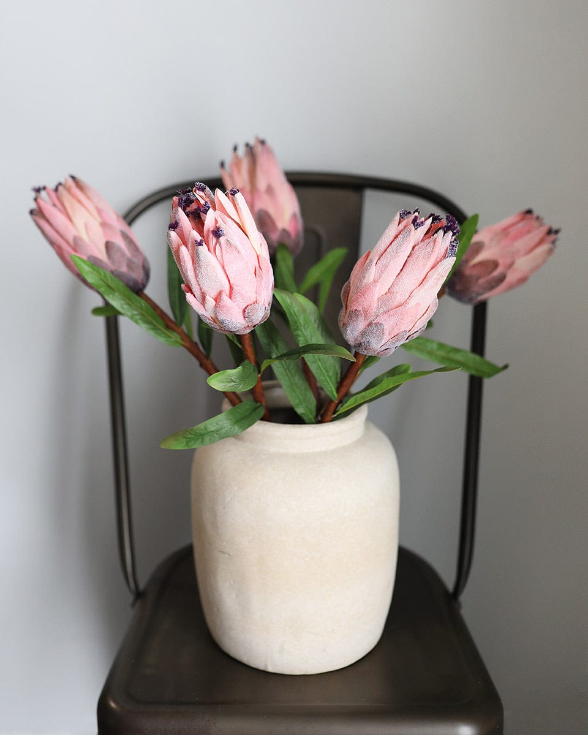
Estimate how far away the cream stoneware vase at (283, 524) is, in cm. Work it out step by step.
Edge pixels: (295, 423), (295, 675)
Actual size ≈ 21.9 cm
Size in the image = 675 - 423 = 252 px
Focal length ≈ 680 px
Depth = focal length * actual size / size in the image = 680 * 21.9 / 252 = 59.1 cm
